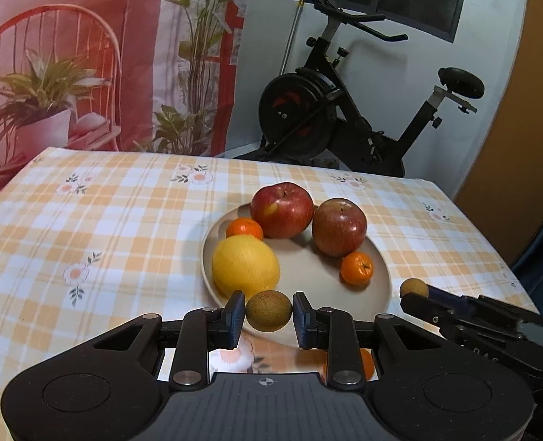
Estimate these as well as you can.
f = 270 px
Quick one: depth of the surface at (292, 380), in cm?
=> It's about 5.7 cm away.
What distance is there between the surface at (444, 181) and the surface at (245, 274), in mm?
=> 1369 mm
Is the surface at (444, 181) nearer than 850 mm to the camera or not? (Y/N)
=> N
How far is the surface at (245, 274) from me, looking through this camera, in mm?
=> The depth is 211 mm.
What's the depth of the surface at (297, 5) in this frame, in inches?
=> Its depth is about 49.0 in.
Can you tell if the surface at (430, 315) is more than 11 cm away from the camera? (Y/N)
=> Y
